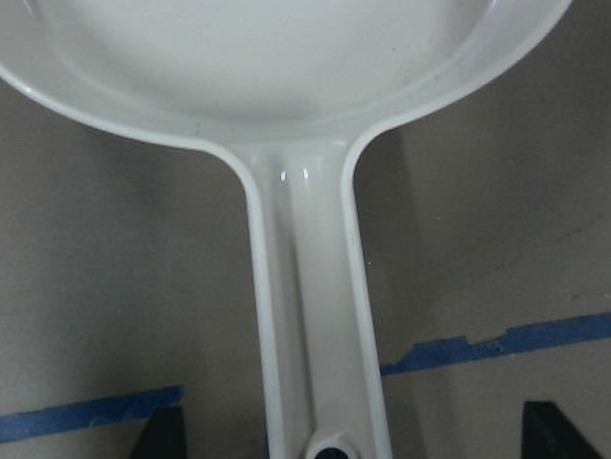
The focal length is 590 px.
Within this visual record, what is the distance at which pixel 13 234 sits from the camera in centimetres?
22.9

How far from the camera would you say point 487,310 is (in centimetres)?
23.3

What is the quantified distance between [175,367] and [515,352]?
13.3 cm

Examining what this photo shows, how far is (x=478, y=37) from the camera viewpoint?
0.220 meters

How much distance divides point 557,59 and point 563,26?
1.3cm

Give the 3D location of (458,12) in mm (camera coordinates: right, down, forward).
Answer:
(59, -84, 228)

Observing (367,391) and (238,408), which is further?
(238,408)

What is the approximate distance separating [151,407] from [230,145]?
0.120 metres

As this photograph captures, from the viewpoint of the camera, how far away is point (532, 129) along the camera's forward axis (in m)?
0.233

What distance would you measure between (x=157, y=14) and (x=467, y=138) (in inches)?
5.07

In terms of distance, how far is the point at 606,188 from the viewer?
0.767 ft

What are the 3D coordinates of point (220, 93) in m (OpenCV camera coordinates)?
(-0.033, -0.052, 0.227)

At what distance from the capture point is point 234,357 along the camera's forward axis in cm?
23.1

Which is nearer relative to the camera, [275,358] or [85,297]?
[275,358]

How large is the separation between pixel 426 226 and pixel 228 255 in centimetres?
7.8

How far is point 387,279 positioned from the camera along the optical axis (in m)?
0.232

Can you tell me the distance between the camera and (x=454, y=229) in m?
0.233

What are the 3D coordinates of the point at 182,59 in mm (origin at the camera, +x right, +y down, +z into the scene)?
(-47, -65, 225)

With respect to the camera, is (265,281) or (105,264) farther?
(105,264)

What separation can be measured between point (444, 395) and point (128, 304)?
0.128 m

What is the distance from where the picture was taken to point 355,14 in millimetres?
228
